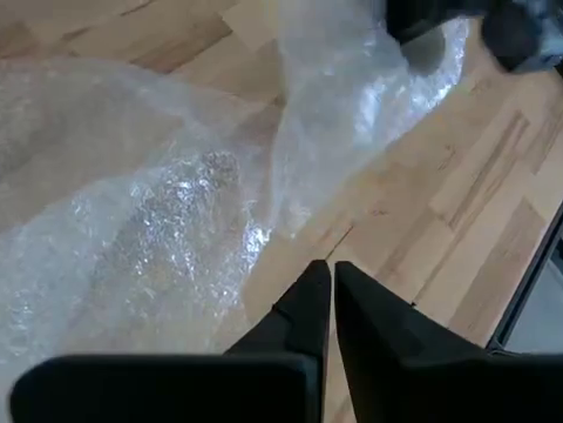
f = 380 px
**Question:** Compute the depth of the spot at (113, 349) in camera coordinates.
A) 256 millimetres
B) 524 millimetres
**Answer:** A) 256 millimetres

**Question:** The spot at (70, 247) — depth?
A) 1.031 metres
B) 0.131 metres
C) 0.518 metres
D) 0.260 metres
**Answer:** D) 0.260 metres

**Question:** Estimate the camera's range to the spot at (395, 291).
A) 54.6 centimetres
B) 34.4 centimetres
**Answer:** B) 34.4 centimetres

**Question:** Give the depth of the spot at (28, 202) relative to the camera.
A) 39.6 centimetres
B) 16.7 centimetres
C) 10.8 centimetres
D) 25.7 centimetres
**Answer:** D) 25.7 centimetres

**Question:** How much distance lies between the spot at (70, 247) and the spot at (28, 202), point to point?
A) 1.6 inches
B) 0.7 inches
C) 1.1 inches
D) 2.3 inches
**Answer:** A) 1.6 inches

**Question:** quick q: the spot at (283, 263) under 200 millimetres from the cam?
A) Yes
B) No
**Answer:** B) No

